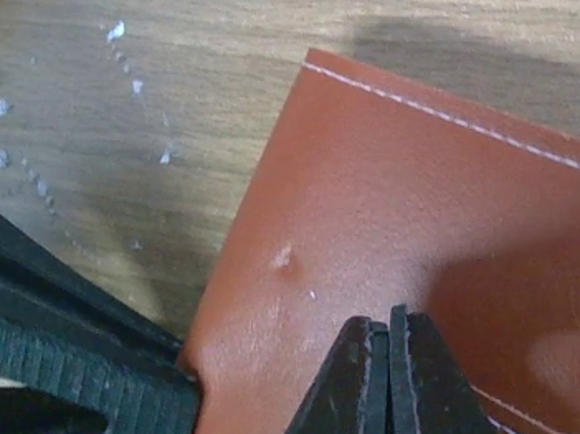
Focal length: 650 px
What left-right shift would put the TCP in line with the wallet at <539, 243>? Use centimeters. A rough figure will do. 2 centimeters to the right
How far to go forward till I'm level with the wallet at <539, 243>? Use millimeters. 7 millimeters
